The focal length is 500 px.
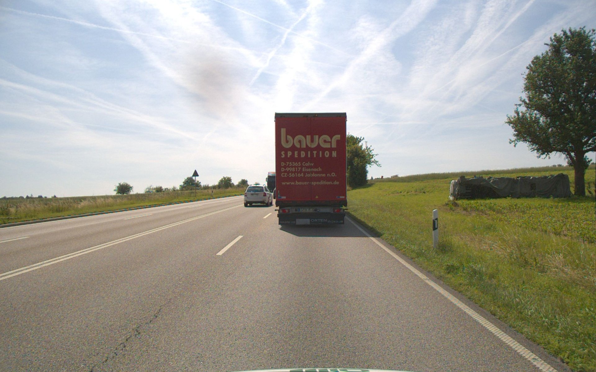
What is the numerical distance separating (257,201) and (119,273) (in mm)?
24980

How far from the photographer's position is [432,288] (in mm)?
7539

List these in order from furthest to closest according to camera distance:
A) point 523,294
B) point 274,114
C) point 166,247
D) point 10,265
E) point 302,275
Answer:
point 274,114 → point 166,247 → point 10,265 → point 302,275 → point 523,294

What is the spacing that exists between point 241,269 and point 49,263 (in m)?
3.80

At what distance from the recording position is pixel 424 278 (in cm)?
834

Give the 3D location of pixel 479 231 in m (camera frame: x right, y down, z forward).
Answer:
(5.79, 1.53, 16.48)

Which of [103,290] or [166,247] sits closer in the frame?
[103,290]

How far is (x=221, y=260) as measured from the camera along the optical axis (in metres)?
10.2

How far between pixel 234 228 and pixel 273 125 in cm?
374

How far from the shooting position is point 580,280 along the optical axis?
8.24 metres

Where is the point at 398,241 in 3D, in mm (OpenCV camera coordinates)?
(2468, 1440, 12977)

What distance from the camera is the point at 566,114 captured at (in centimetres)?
3388

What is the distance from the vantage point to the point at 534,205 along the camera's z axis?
1131 inches

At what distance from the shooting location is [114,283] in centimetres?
784

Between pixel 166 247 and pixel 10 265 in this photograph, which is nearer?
pixel 10 265

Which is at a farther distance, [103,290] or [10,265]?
[10,265]

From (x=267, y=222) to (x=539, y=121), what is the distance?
27788 millimetres

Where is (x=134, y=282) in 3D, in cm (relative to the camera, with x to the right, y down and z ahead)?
(-264, 148, 786)

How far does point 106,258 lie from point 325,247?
4956mm

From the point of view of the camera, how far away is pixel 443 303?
6460 millimetres

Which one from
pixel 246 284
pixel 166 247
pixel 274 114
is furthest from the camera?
pixel 274 114

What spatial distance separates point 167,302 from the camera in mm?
6432

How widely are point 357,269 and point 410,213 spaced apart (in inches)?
619
